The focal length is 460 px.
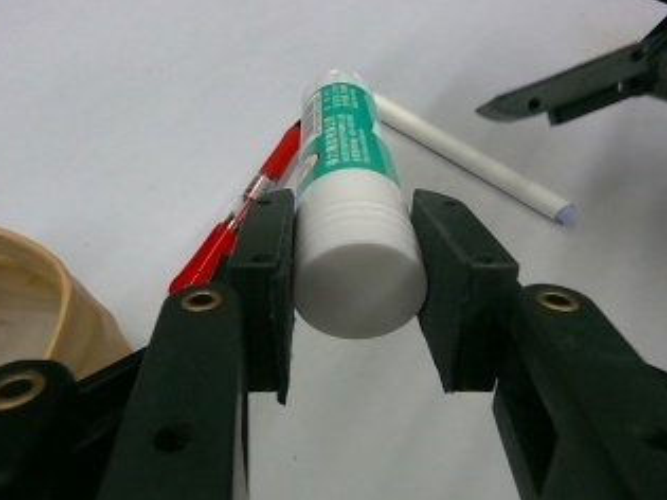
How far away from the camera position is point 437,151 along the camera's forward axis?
0.269 m

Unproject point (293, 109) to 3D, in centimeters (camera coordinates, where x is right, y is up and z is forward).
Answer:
(-2.5, 8.8, 28.7)

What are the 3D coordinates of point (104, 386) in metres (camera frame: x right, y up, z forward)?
(-0.035, -0.021, 0.069)

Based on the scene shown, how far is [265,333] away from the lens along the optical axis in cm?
8.1

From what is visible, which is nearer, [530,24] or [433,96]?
[433,96]

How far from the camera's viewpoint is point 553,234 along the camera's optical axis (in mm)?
247

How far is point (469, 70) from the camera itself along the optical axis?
0.318 meters

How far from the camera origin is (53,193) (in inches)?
9.46

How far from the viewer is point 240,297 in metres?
0.078

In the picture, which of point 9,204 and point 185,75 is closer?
point 9,204

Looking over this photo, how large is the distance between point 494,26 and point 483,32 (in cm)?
1.3

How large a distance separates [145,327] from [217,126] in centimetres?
13.1

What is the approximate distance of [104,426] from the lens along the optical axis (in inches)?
2.59

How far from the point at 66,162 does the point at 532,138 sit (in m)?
0.275

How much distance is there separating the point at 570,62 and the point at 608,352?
13.05 inches

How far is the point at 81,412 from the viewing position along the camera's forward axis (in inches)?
2.58

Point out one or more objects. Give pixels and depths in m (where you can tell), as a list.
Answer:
- thin white stick (477, 159): 0.258 m
- glue stick (350, 208)

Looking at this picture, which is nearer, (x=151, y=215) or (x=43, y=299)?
(x=43, y=299)
